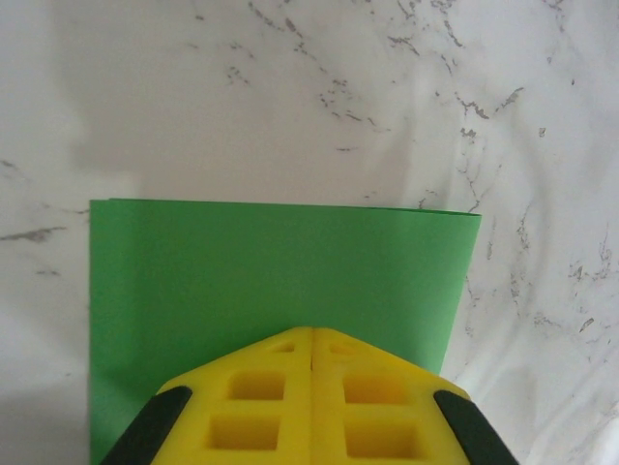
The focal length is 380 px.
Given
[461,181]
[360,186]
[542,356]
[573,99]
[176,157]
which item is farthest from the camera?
[542,356]

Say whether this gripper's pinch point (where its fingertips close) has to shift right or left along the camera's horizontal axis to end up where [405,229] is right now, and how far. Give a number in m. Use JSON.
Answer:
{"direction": "right", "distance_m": 0.024}

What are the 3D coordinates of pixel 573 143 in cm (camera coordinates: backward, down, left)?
(-13.9, -3.2, -9.8)

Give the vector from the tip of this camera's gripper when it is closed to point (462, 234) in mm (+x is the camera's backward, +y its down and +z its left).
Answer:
(-18, -28, -45)

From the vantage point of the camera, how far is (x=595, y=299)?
194 mm

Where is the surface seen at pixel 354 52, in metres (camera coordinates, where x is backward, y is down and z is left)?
(-0.079, -0.037, -0.010)

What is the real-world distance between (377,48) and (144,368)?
0.081 m

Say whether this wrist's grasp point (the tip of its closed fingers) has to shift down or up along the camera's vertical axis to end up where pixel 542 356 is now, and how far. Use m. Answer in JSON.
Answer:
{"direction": "down", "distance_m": 0.029}

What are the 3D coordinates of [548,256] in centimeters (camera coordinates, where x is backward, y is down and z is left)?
(-15.2, 1.0, -9.7)

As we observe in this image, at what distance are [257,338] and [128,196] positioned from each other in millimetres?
41

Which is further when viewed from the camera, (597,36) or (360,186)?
(597,36)

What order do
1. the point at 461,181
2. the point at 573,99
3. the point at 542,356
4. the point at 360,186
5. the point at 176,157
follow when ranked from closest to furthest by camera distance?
the point at 176,157 → the point at 360,186 → the point at 461,181 → the point at 573,99 → the point at 542,356

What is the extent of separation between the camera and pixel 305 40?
7.2 cm

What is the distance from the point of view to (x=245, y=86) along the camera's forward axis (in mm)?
68

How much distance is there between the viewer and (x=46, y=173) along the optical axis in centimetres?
5.6

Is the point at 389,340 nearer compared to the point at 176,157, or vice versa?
the point at 176,157

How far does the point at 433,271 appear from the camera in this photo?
110 mm

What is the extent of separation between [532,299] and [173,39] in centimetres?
15.9

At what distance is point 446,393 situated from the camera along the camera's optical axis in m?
0.063

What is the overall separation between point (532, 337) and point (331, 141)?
140mm

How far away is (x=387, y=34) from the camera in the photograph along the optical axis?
0.269ft

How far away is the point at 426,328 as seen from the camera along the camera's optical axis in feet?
0.381

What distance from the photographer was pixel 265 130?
73 mm

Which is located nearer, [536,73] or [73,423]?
[73,423]

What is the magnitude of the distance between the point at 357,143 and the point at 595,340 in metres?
0.212

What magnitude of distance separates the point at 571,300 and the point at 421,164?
133mm

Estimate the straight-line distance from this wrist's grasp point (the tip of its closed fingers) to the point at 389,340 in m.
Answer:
0.026
